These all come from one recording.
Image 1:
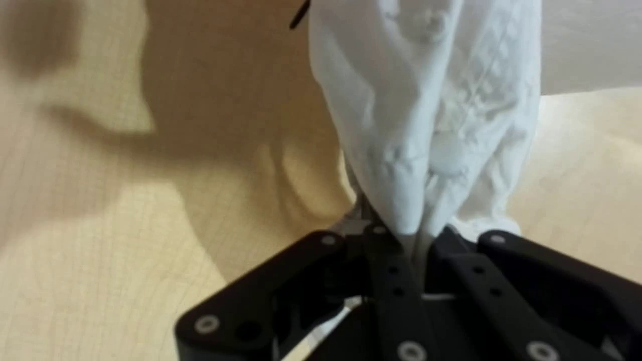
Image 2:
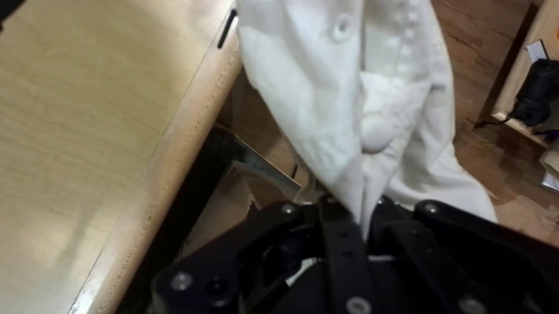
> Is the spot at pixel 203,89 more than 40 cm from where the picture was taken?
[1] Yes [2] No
2
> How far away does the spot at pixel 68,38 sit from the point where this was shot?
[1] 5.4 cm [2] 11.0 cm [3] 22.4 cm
3
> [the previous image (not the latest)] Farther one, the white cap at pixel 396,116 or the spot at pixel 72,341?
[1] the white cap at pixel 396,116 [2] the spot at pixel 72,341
2
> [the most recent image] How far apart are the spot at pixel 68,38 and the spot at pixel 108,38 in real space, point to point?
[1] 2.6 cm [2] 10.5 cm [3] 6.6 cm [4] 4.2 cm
1
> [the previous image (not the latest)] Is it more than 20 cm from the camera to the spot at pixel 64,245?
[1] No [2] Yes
2
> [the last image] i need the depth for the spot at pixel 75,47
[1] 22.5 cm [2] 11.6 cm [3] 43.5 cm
1
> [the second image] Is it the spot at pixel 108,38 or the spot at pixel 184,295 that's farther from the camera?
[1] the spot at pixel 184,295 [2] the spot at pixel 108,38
2
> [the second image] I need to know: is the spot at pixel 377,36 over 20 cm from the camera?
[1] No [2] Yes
1
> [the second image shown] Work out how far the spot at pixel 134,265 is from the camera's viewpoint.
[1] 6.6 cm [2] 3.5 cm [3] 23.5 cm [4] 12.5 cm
3
